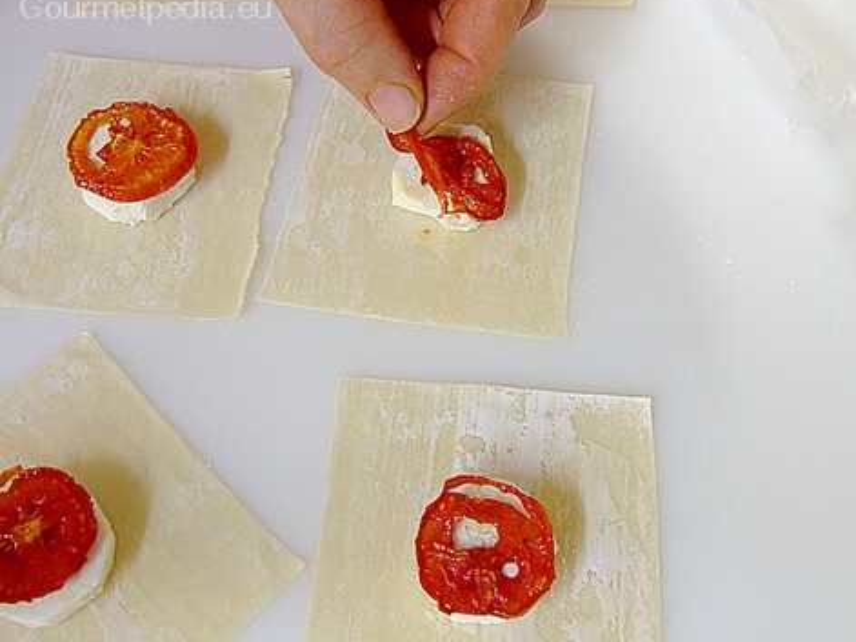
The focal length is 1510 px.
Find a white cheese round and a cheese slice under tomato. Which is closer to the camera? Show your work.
White cheese round: pixel (139, 208), depth ≈ 49.1 cm
Cheese slice under tomato: pixel (484, 550), depth ≈ 43.5 cm
Compare the depths: 43.5 < 49.1
Answer: cheese slice under tomato
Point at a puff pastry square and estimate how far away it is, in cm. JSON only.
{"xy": [417, 248], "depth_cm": 50.1}
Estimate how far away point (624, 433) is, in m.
0.47
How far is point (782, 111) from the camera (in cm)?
55.3
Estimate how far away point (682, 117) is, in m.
0.55
